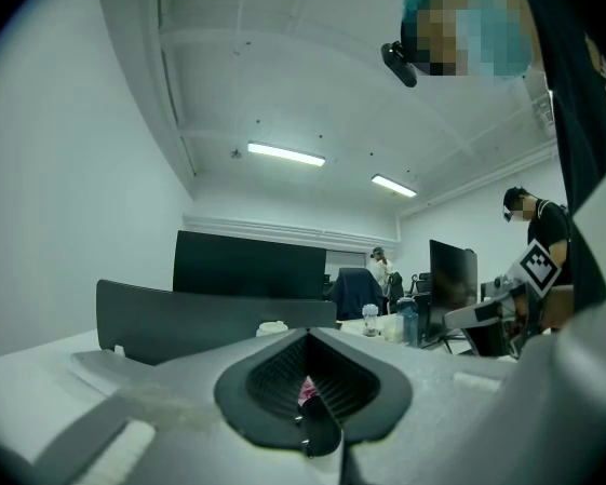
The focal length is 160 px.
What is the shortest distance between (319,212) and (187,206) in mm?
2762

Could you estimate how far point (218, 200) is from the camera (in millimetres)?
3110

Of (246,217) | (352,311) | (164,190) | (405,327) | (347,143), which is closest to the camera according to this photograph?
(405,327)

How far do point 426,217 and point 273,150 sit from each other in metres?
3.68

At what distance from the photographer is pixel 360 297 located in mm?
1297

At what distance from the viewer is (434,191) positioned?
128.84 inches

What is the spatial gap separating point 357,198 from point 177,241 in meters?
4.10

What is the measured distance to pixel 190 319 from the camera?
1.238ft

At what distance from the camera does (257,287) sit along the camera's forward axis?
594 millimetres

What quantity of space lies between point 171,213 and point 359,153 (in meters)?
3.44

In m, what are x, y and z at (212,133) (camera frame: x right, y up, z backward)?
(-1.488, 1.808, -2.198)

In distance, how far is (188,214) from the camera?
2.70 m

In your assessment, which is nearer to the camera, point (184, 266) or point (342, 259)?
point (184, 266)

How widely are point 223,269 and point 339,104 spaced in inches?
104.33

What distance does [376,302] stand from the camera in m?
1.31

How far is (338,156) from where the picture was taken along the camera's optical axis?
113.67 inches

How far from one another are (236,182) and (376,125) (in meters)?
2.91

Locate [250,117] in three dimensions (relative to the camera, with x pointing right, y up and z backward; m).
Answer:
(-0.834, 1.997, -2.159)

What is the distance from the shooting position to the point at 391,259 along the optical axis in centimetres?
395.5

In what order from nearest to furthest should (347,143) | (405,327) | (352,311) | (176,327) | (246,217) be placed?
(176,327), (405,327), (352,311), (347,143), (246,217)

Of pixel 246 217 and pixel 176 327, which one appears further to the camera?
pixel 246 217

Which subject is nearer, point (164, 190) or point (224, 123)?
point (164, 190)

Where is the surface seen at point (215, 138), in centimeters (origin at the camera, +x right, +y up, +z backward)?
(-148.3, 177.6, -231.7)
